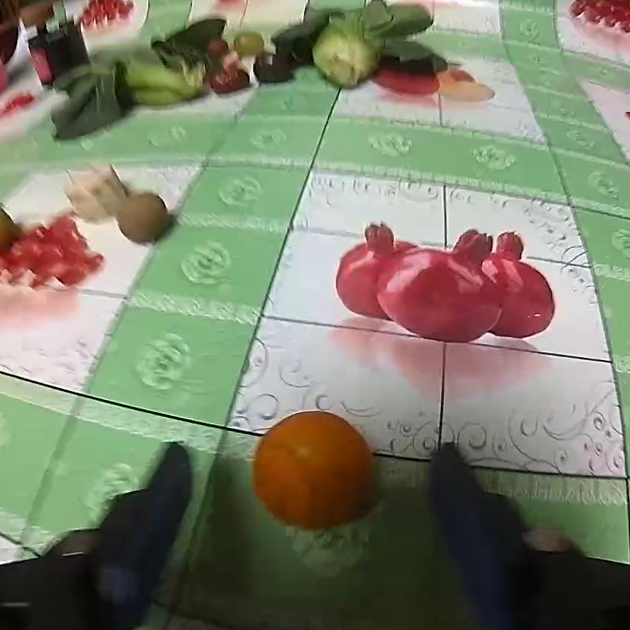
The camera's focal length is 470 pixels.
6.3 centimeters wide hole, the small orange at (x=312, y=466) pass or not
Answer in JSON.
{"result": true}

